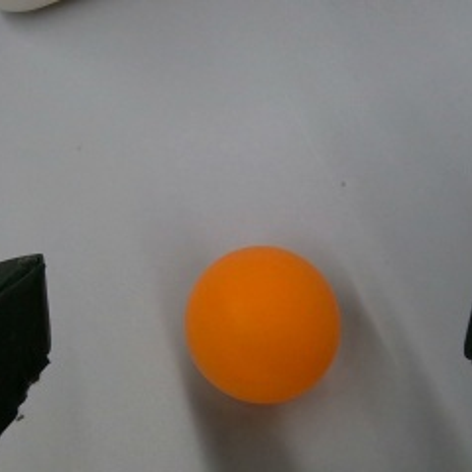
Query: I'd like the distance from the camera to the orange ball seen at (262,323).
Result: 0.097 meters
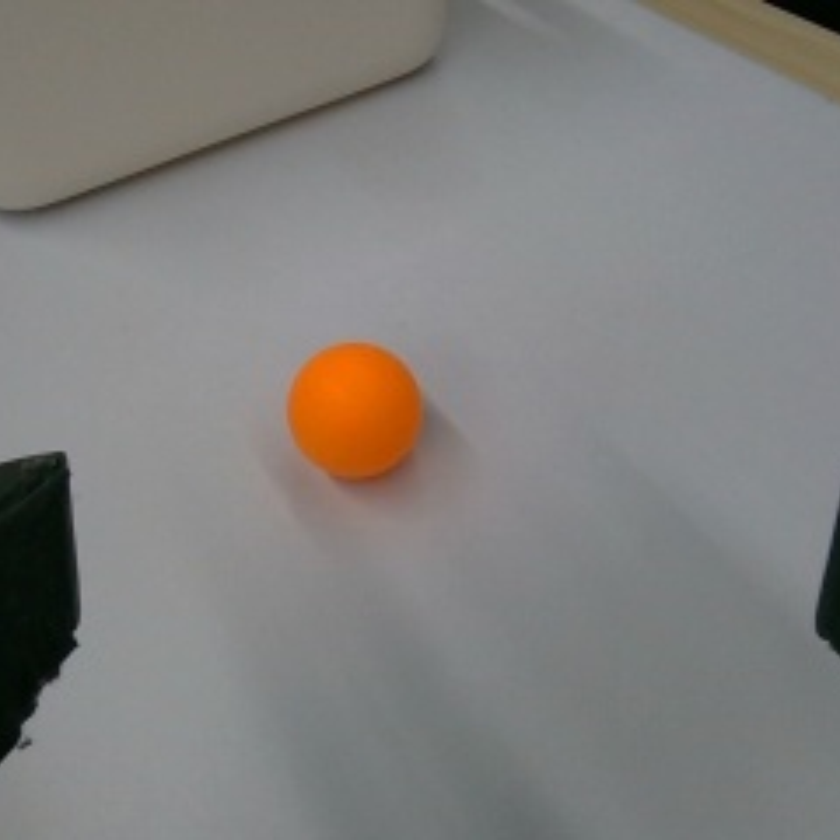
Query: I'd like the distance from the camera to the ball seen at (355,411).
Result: 0.212 meters
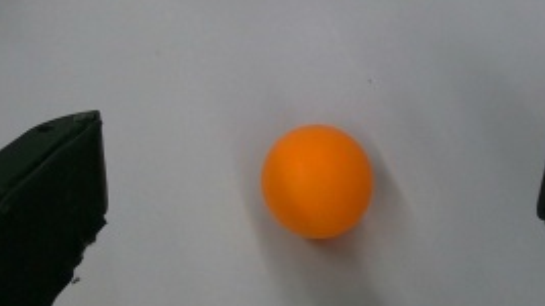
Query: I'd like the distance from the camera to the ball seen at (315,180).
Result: 0.146 meters
